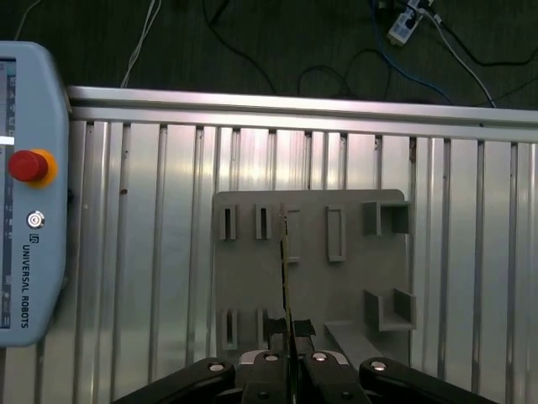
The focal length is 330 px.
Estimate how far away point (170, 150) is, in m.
0.364
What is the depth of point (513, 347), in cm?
37.3
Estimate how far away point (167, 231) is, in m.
0.361
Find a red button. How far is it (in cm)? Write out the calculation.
Location: (27, 166)
Opposite edges: (28, 151), (28, 181)
Size in the image = 181 - 151 = 30 px
Physical size ~ 2.8 cm
Distance from the camera = focal length * physical size / size in the image = 330 * 2.8 / 30 = 30.8 cm
